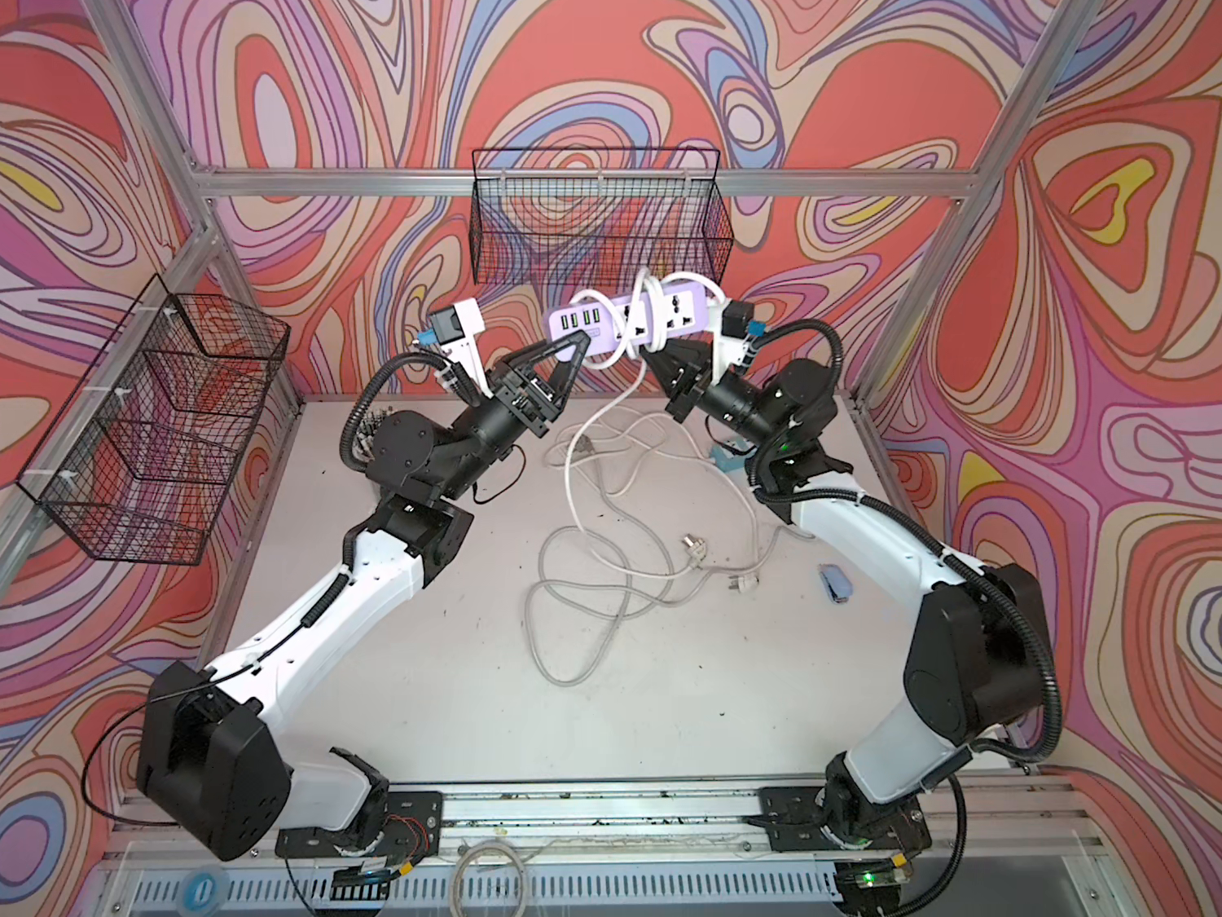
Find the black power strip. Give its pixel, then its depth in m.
(620, 541), 1.012 m
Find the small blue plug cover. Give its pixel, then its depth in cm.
(835, 583), 93.4 cm
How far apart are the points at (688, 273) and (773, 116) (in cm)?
46.5
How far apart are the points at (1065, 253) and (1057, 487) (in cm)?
30.1
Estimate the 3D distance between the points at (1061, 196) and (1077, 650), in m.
0.59
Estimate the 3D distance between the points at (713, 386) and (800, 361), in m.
0.10
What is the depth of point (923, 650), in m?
0.48
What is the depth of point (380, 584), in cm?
50.8
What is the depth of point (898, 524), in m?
0.54
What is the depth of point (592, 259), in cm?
104.0
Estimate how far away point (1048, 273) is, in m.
0.80
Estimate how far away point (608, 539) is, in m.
1.01
